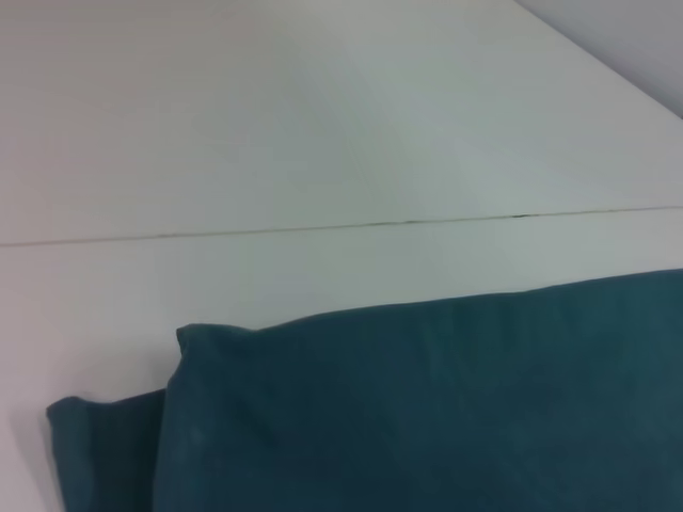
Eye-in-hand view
Q: Compute the depth of the shirt at (427, 417) in camera coordinates.
A: 31.2 cm
Q: Please estimate how far the surface at (220, 171) lies from the shirt at (427, 417).
A: 21.5 cm
Q: How far away does the surface at (596, 292) sit from the point where this was shot?
A: 45.6 cm
Q: How far is the surface at (660, 367) from me, looking through this camera?
A: 40.8 cm
Q: Is it more than 36 cm from the camera to the surface at (605, 113)? Answer yes or no.
A: yes
Q: Estimate the camera's range to the surface at (209, 491).
A: 24.4 cm
Q: How far into the scene is the surface at (220, 171), counting from the camera?
A: 42.9 cm
